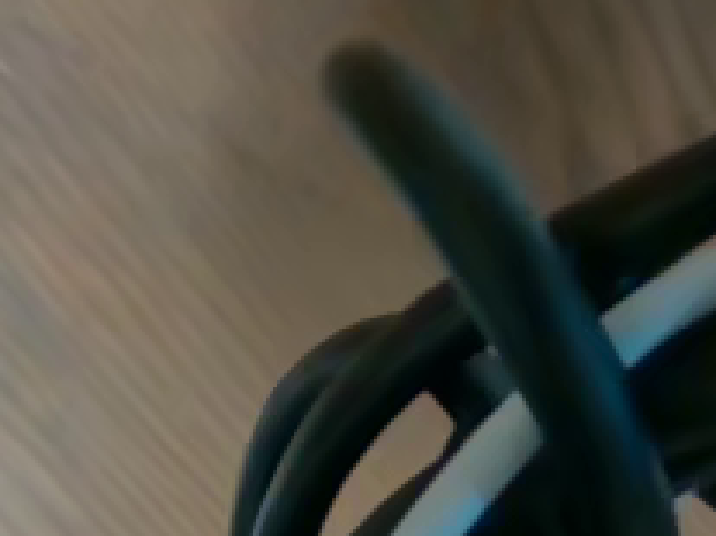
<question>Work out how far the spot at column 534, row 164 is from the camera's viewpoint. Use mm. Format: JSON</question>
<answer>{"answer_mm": 271}</answer>
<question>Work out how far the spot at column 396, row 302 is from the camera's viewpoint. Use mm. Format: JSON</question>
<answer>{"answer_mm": 263}</answer>
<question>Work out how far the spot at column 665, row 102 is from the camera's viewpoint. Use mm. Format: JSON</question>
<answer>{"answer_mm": 282}</answer>
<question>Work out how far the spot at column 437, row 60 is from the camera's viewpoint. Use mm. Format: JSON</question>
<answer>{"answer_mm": 258}</answer>
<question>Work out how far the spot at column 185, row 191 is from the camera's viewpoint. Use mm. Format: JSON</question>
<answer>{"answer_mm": 240}</answer>
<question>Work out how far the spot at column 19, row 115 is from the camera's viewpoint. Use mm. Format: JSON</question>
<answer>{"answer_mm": 225}</answer>
